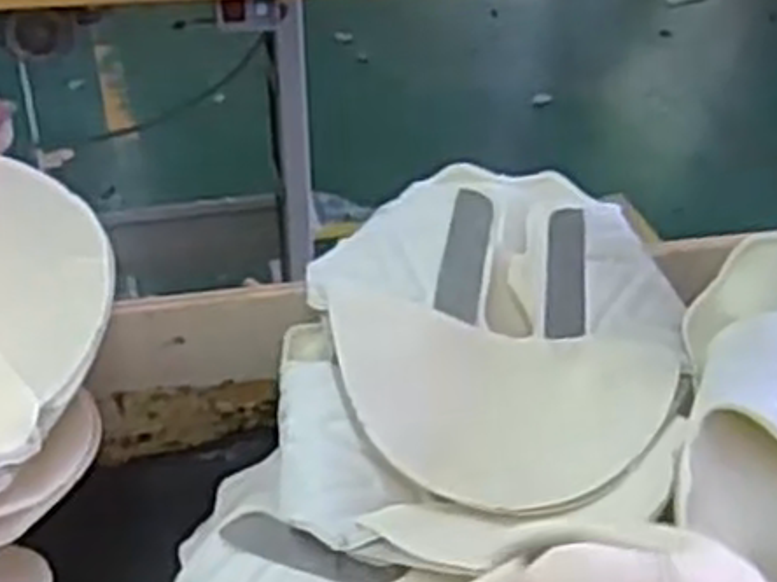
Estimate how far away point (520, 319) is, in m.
0.552
